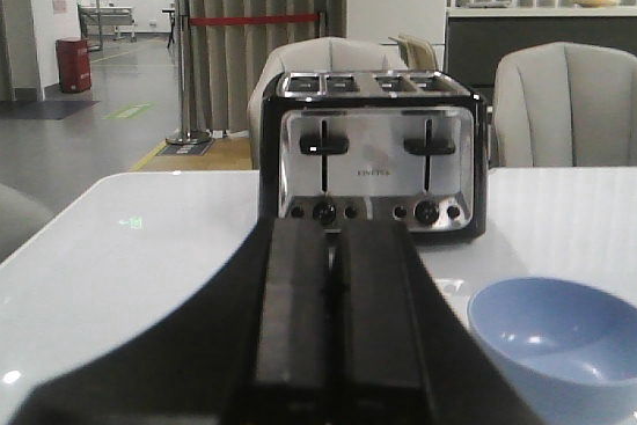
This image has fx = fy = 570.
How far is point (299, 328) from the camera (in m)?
0.084
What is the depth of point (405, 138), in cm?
62.5
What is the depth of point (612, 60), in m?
1.431
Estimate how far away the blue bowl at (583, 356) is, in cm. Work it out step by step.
Physical size: about 13.0 cm
Opposite edges: (507, 280), (636, 408)
Size in pixels = sqrt((636 - 507)^2 + (408 - 280)^2) = 182 px
Depth = focal length * physical size / size in pixels = 570 * 13.0 / 182 = 40.7 cm
